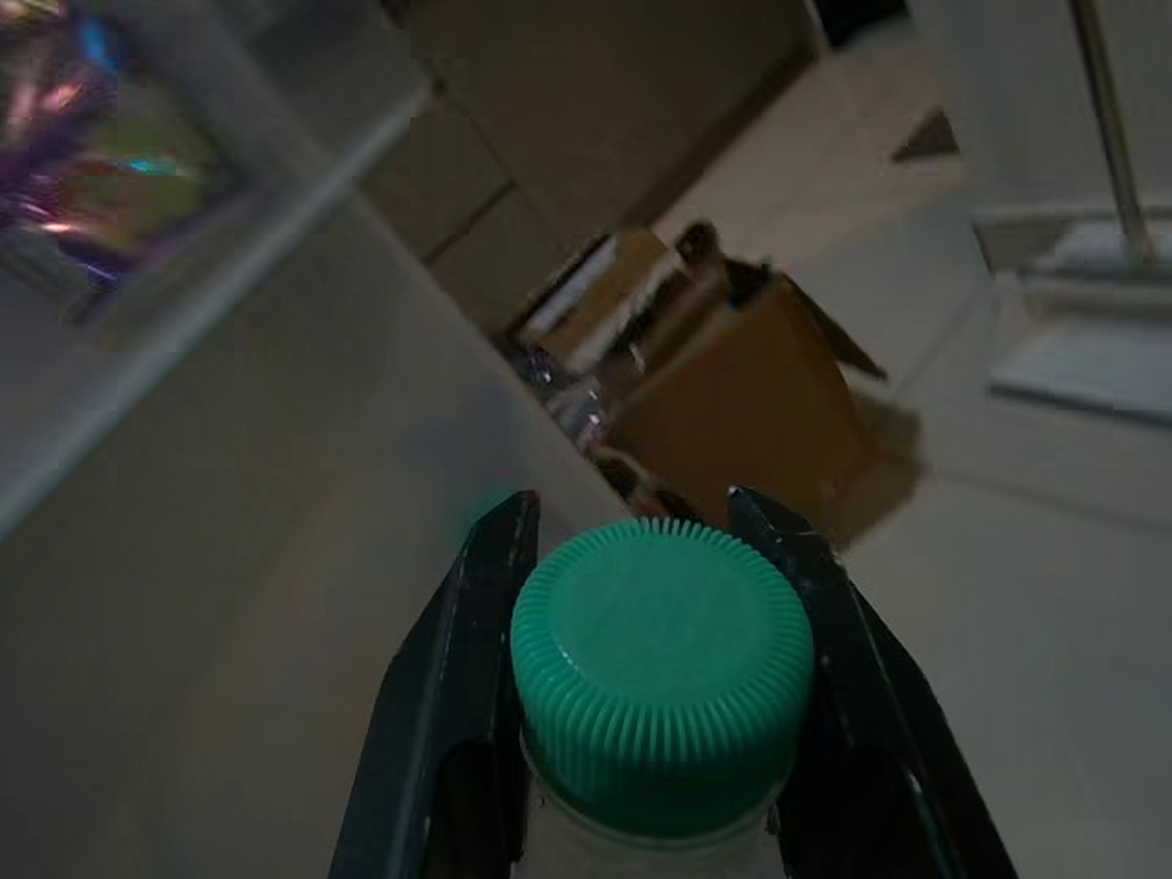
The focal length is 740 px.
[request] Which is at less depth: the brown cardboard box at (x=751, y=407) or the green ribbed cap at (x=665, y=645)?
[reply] green ribbed cap
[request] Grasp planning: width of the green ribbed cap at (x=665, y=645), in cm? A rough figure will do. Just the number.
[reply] 3
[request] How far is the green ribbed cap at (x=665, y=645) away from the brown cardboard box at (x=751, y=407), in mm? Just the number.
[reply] 788
